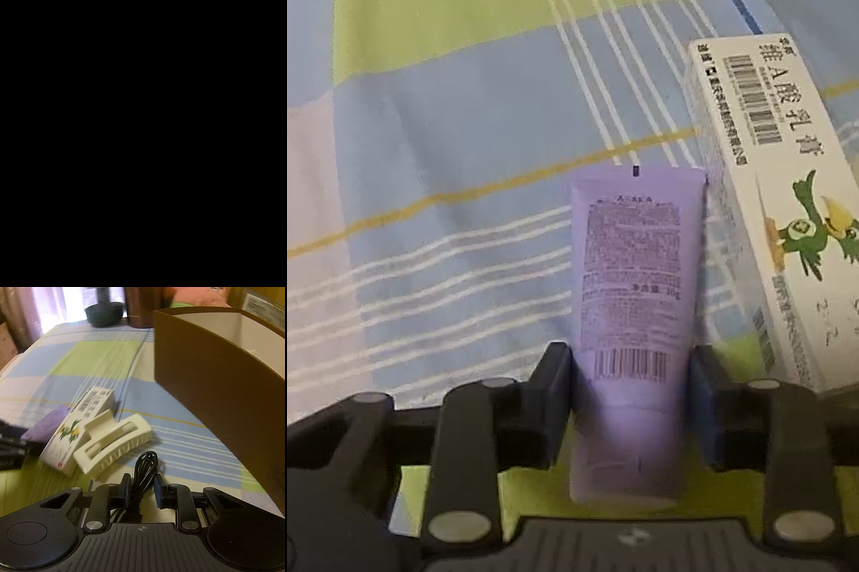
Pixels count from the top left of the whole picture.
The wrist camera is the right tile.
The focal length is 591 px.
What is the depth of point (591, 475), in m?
0.135
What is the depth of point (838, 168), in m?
0.172
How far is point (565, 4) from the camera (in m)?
0.239
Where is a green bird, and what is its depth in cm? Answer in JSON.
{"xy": [804, 243], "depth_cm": 16.0}
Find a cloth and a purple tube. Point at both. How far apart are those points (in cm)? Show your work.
Cloth: pixel (412, 29), depth ≈ 23.4 cm
Purple tube: pixel (634, 267), depth ≈ 16.0 cm
Difference across the image ≈ 13.5 cm
Depth difference = 23.4 - 16.0 = 7.4 cm
Straight-line distance = √(difference across the image² + depth difference²) = √(13.5² + 7.4²) = 15.4 cm
